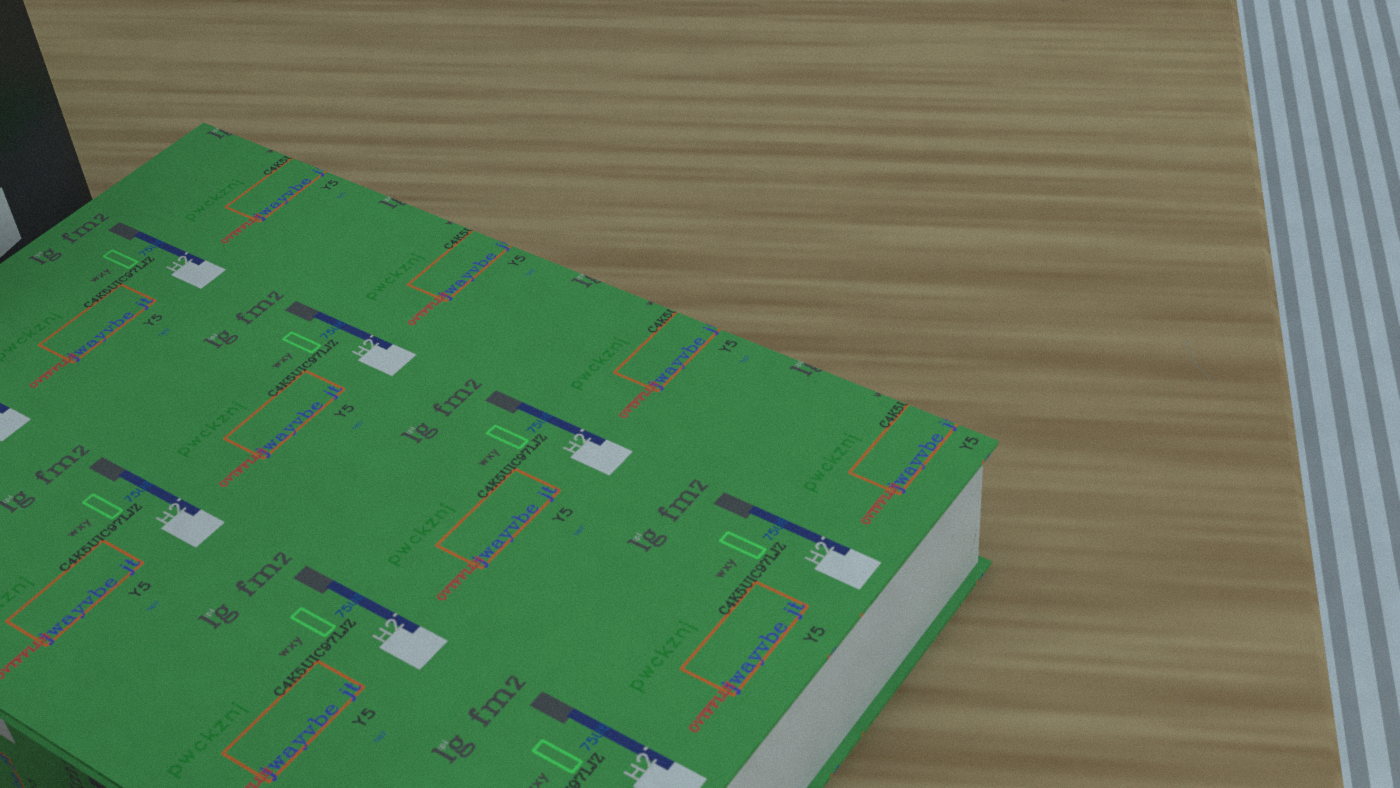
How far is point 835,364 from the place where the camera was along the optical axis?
393mm

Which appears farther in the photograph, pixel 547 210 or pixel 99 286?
pixel 547 210

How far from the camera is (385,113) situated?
1.547ft

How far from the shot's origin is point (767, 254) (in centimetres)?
42.1

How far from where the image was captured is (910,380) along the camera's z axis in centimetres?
38.7

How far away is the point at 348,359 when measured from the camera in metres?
0.354

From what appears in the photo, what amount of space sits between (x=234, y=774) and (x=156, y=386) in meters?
0.094

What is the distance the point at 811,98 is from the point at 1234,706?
200 mm

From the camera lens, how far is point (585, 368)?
348mm

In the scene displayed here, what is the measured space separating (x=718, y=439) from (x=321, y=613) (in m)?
0.074

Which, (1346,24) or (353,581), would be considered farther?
(1346,24)

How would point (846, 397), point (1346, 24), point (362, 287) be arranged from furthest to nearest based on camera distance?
point (1346, 24)
point (362, 287)
point (846, 397)

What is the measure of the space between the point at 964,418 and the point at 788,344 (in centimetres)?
4.2

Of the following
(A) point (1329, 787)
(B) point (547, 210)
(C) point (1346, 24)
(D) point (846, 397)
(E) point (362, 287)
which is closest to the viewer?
(A) point (1329, 787)

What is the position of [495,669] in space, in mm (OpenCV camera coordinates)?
(-32, 43, 297)

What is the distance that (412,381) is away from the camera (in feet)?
1.143

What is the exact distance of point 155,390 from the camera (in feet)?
1.152

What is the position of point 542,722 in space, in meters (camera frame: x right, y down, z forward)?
(-0.024, 0.050, 0.289)

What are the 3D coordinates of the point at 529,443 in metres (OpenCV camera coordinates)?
(-0.030, 0.009, 0.334)

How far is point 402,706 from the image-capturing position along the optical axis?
0.961 ft

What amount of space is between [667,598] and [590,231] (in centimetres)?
14.5

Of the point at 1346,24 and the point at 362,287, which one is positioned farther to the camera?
the point at 1346,24

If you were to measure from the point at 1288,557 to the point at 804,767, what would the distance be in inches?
4.02
